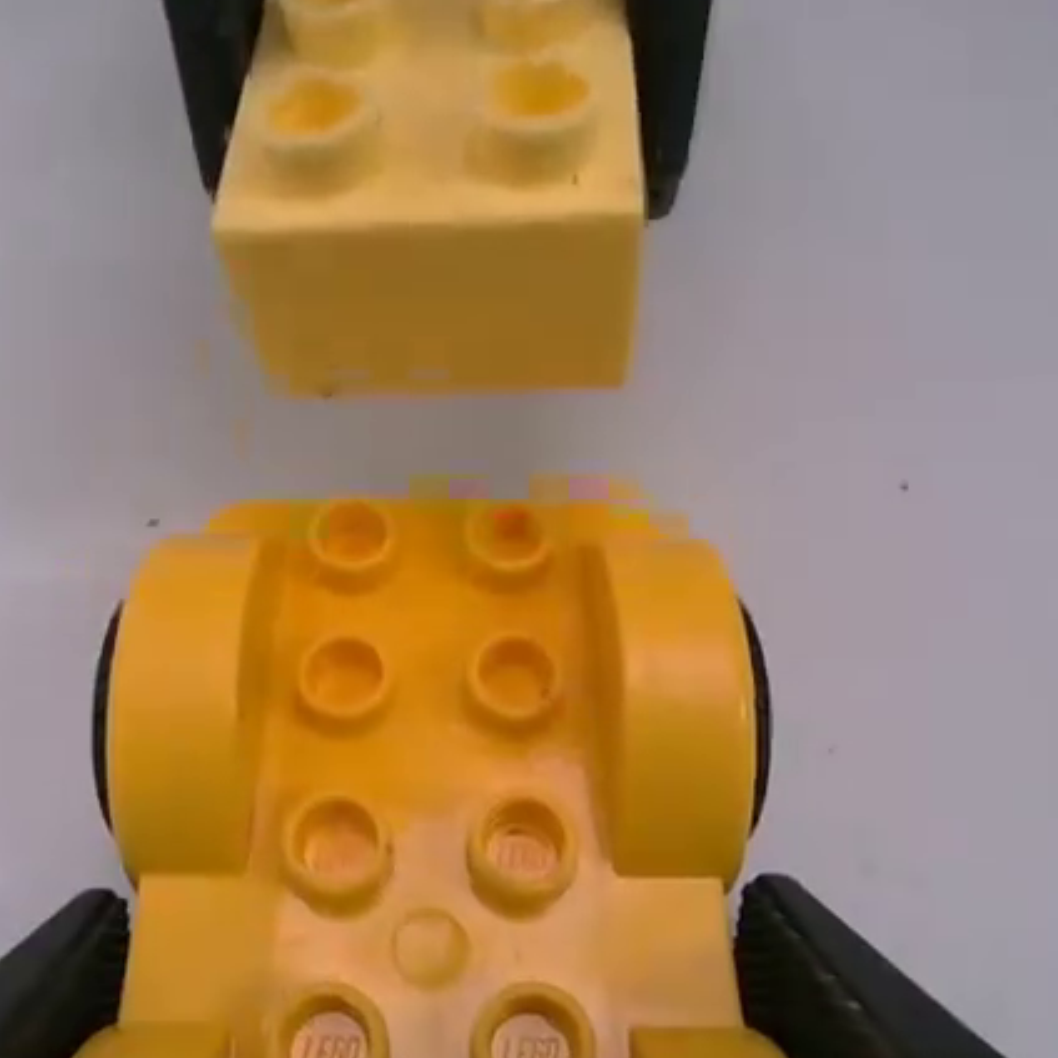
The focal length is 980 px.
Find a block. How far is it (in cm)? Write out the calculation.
Location: (435, 278)
Endpoints: (218, 188), (645, 188)
Apparent size = 645 - 218 = 427 px
Actual size ~ 3.2 cm
Distance = focal length * actual size / apparent size = 980 * 3.2 / 427 = 7.3 cm
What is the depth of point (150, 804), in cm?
8.2
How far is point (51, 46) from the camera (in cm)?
19.2
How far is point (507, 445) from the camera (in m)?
0.138
